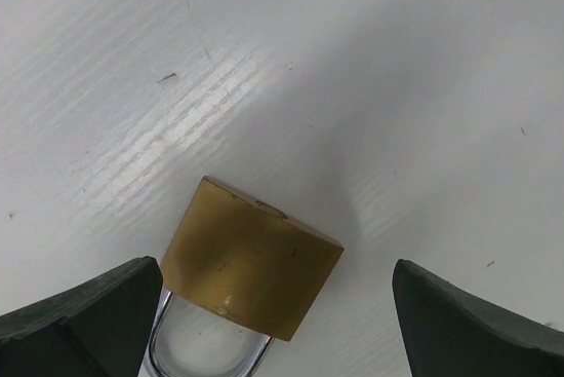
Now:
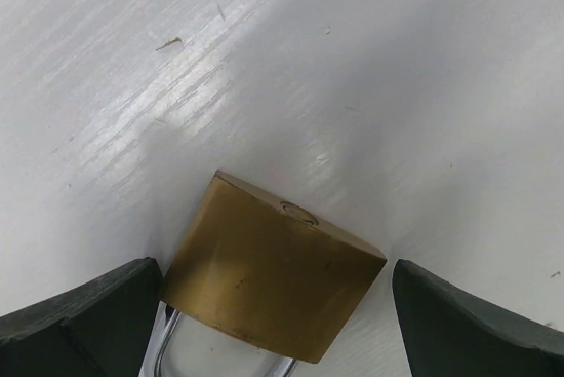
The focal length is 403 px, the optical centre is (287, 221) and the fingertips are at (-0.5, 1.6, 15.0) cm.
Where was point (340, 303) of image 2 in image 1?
[306, 287]
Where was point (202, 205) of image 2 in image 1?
[192, 205]
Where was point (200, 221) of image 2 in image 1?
[190, 218]
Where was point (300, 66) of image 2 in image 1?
[270, 93]
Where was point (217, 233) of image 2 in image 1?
[204, 224]
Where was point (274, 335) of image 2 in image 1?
[252, 313]
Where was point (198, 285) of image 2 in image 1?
[188, 269]
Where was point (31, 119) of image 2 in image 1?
[56, 137]
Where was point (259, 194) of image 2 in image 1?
[239, 194]
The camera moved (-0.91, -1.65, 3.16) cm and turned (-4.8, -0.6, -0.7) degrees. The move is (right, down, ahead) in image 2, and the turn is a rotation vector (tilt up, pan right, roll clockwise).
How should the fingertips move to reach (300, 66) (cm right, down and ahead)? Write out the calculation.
Same point in image 1: (270, 93)
Lens distortion: small
With the camera's turn undone = (270, 93) rotated by (4.8, 0.6, 0.7) degrees = (276, 55)
Parallax in x = 276 - 300 = -24 px
Pixels from centre = 276 - 287 = -11 px
Depth = (focal length · move right - pixels from centre · move ahead) / parallax = (403 · (-0.91) - (-11) · 3.16) / (-24) = (-366.73 - (-34.76)) / (-24) = -331.97 / (-24) = 13.8 cm
Right of the camera = (x - centre x) · depth / focal length = (300 - 287) · 13.8 / 403 = 0.4 cm
Down from the camera = (y - centre y) · depth / focal length = (66 - 221) · 13.8 / 403 = -5.3 cm
Offset = (right, down, depth) - fingertips = (0.4, -5.3, 13.8) - (-0.5, 1.6, 15.0) = (0.9, -6.9, -1.2) cm
Between the fingers? no
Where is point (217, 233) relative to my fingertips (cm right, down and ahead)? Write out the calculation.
Same point in image 1: (204, 224)
Lens distortion: small
With the camera's turn undone = (204, 224) rotated by (4.8, 0.6, 0.7) degrees = (208, 189)
Parallax in y = 189 - 233 = -44 px
Pixels from centre = 189 - 221 = -32 px
Depth = (focal length · move down - pixels from centre · move ahead) / parallax = (403 · (-1.65) - (-32) · 3.16) / (-44) = (-664.95 - (-101.12)) / (-44) = -563.83 / (-44) = 12.8 cm
Right of the camera = (x - centre x) · depth / focal length = (217 - 287) · 12.8 / 403 = -2.2 cm
Down from the camera = (y - centre y) · depth / focal length = (233 - 221) · 12.8 / 403 = 0.4 cm
Offset = (right, down, depth) - fingertips = (-2.2, 0.4, 12.8) - (-0.5, 1.6, 15.0) = (-1.7, -1.2, -2.2) cm
Between the fingers? no
